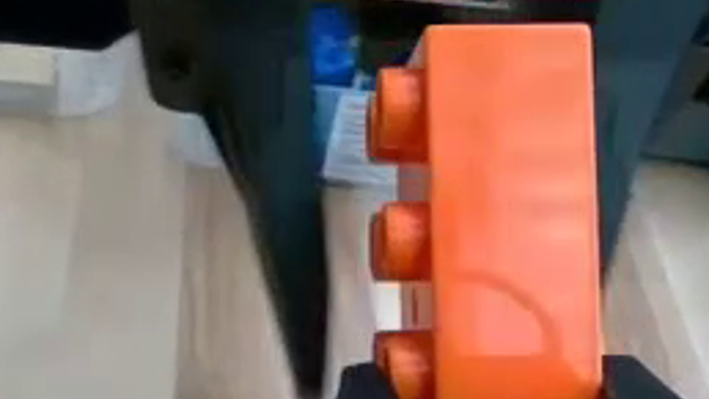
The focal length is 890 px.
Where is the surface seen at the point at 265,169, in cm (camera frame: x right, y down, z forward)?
(-1.4, -0.4, 13.8)

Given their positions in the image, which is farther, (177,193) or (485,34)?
(177,193)

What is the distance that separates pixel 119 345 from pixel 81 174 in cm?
9.2

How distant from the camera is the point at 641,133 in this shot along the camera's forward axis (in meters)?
0.145

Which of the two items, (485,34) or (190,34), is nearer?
(485,34)

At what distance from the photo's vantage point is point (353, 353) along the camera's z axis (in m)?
0.348

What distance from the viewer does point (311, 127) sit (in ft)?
0.462

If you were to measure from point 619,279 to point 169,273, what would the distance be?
0.660ft

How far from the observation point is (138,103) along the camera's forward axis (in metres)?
0.428

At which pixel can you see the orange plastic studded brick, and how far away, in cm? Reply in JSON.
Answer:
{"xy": [507, 312], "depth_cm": 9.7}

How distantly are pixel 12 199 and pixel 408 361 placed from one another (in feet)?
1.015

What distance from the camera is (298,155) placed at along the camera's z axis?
0.139 meters

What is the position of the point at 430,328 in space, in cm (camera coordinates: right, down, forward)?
(0.9, 1.5, 10.2)

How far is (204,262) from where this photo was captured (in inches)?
14.39

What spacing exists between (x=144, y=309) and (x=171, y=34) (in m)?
0.203

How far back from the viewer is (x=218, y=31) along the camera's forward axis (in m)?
0.143

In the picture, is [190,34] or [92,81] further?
[92,81]

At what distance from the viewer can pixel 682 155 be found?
466 millimetres
